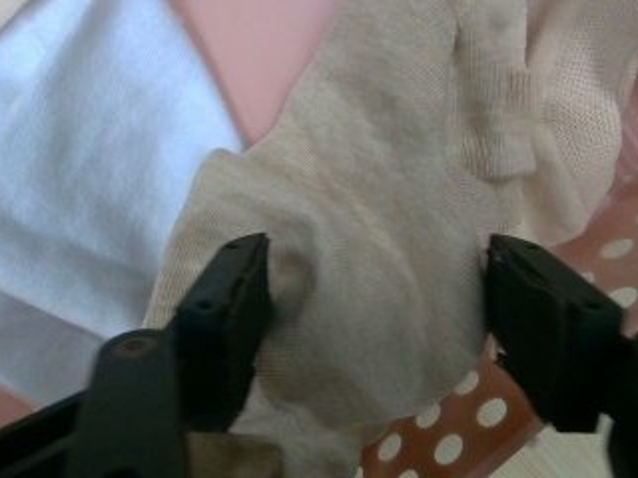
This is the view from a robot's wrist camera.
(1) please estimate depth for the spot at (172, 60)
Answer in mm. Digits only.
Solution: 117
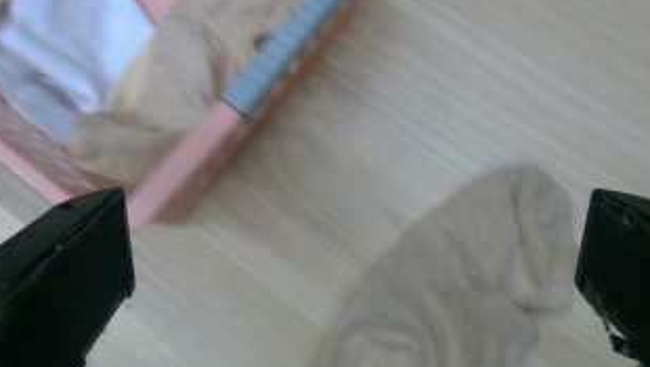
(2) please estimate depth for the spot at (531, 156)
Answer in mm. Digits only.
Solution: 249
